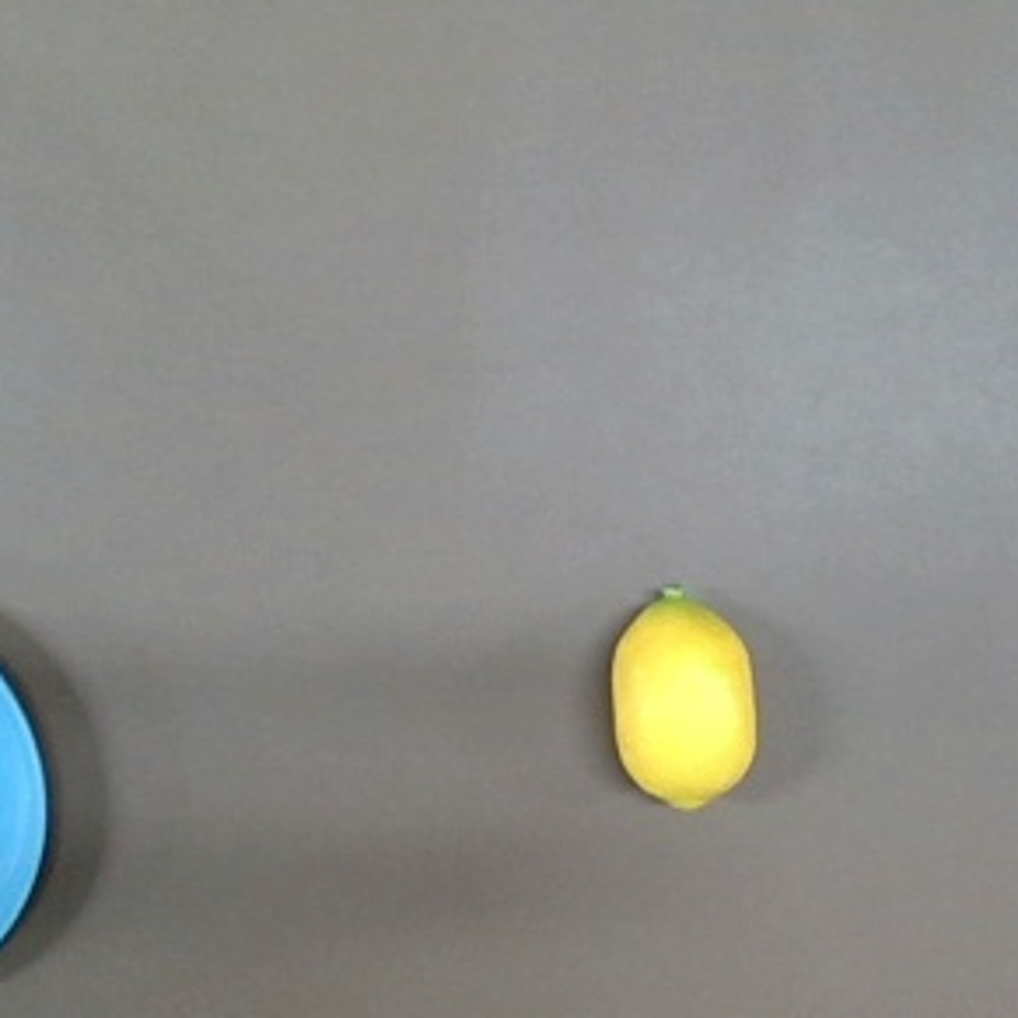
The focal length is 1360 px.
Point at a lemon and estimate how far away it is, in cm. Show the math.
Pixel: (687, 725)
Edges: (683, 592), (683, 806)
Apparent size = 806 − 592 = 214 px
Real size ≈ 8.8 cm
Depth = focal length × real size ÷ apparent size = 1360 × 8.8 ÷ 214 = 55.9 cm
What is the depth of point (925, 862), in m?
0.615
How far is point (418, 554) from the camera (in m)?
0.594
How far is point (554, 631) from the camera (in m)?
0.599
